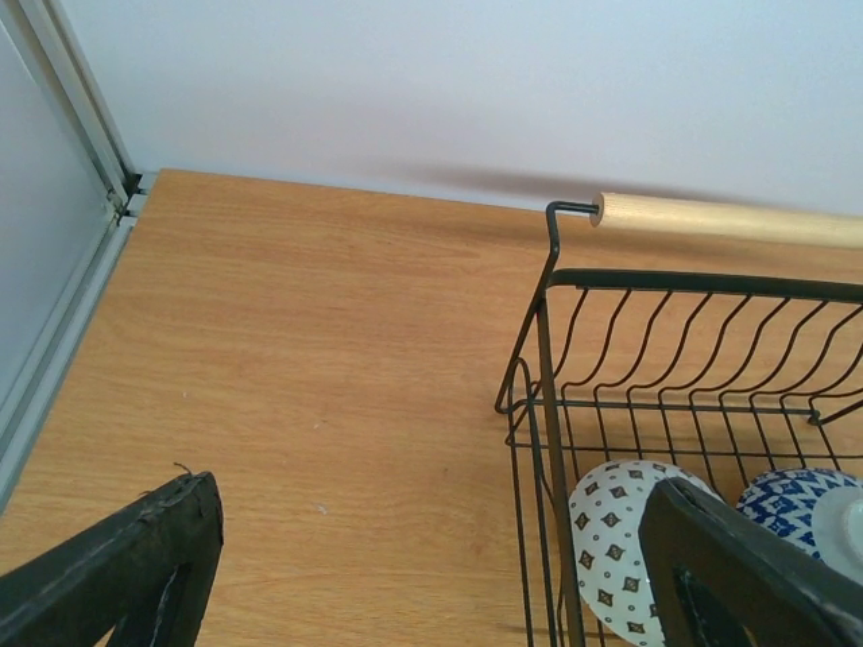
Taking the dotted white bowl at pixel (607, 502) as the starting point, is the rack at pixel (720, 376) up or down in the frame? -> up
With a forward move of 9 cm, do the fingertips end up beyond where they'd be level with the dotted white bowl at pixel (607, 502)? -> no
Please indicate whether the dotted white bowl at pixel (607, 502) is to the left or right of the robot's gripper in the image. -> right
